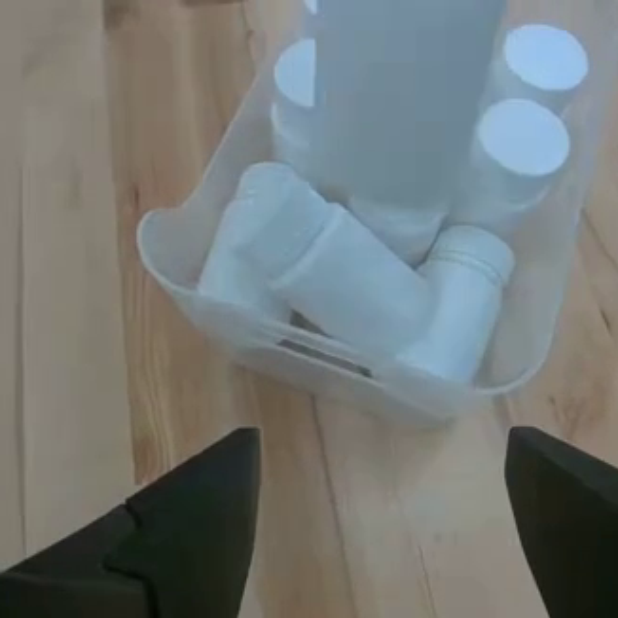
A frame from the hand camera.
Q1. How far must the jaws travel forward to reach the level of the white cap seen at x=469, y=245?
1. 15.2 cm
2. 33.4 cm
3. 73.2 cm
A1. 1

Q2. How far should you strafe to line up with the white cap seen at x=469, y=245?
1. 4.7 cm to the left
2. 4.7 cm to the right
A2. 2

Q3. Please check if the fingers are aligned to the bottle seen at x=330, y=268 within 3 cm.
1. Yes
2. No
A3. 1

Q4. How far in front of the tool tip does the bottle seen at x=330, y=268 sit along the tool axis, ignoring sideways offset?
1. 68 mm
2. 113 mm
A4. 2

